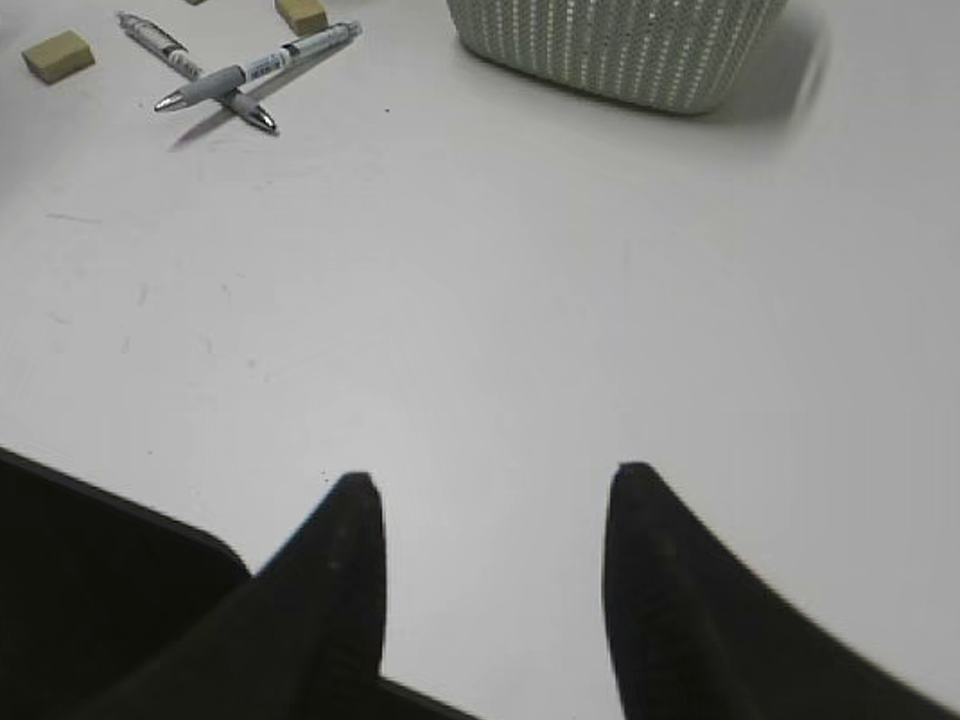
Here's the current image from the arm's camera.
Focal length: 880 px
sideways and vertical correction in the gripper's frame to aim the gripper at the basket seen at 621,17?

Right by 73 mm; up by 39 mm

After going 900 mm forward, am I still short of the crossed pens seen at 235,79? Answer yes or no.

No

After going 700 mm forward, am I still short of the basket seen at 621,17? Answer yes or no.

No

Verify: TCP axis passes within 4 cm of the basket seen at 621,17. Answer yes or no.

No

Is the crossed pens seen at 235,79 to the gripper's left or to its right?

Left

